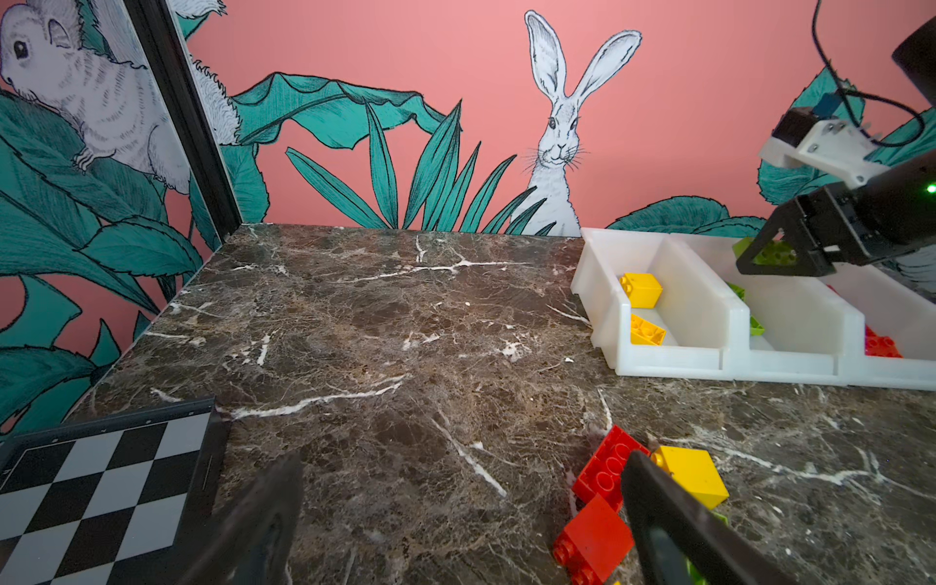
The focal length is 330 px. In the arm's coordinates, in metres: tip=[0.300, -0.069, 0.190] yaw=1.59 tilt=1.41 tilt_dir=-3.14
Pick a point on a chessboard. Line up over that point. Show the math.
Chessboard: pixel (105, 484)
Spot straight below the gripper: below the picture
Gap right in the picture ≈ -0.213 m
Gap up in the picture ≈ 0.051 m
Picture right, in the arm's axes = (cos(yaw), sin(yaw)) = (cos(1.59), sin(1.59)) = (-0.019, 1.000)
Picture up, in the arm's axes = (-sin(yaw), cos(yaw)) = (-1.000, -0.019)
Move = gap right · picture right + gap up · picture up = -0.213 · (-0.019, 1.000) + 0.051 · (-1.000, -0.019) = (-0.047, -0.214) m
Goal = tip + move = (0.300, -0.069) + (-0.047, -0.214) = (0.253, -0.283) m
Distance to move = √((-0.047)² + (-0.214)²) = 0.219 m
Lined up to begin with (within 0.02 m)? 0.219 ≥ 0.02, so no
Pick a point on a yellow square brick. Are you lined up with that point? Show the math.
Yellow square brick: pixel (690, 466)
Spot straight below the gripper: below the picture
Gap right in the picture ≈ 0.191 m
Gap up in the picture ≈ 0.079 m
Picture right, in the arm's axes = (cos(yaw), sin(yaw)) = (cos(1.59), sin(1.59)) = (-0.019, 1.000)
Picture up, in the arm's axes = (-sin(yaw), cos(yaw)) = (-1.000, -0.019)
Move = gap right · picture right + gap up · picture up = 0.191 · (-0.019, 1.000) + 0.079 · (-1.000, -0.019) = (-0.083, 0.189) m
Goal = tip + move = (0.300, -0.069) + (-0.083, 0.189) = (0.217, 0.120) m
Distance to move = √((-0.083)² + 0.189²) = 0.206 m
Lined up (within 0.02 m)? 0.206 ≥ 0.02, so no
